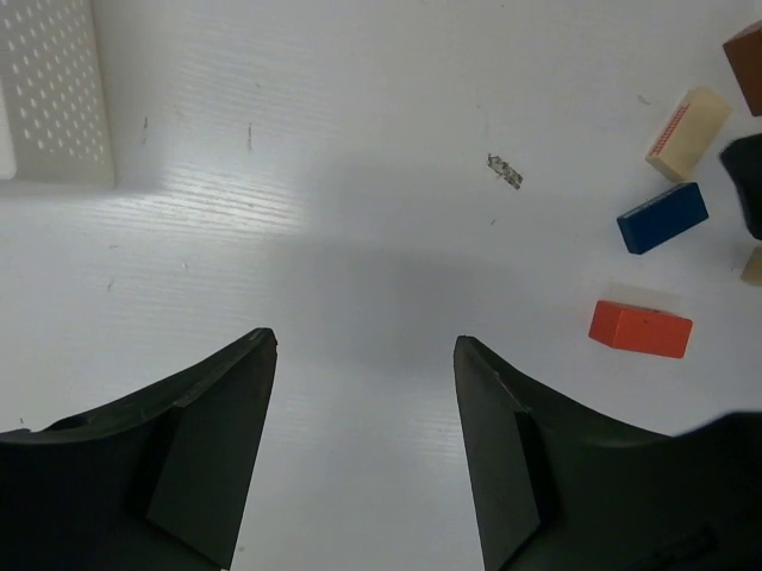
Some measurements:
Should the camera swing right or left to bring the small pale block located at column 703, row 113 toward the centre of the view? right
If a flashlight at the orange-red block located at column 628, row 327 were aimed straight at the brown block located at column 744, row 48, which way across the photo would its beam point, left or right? right
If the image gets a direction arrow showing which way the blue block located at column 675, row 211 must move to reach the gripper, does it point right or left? left
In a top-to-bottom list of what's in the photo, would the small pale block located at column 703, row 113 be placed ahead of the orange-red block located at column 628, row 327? yes
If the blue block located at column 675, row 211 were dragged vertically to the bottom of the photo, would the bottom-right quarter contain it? yes
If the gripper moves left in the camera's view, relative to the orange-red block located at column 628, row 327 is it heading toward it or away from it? away from it
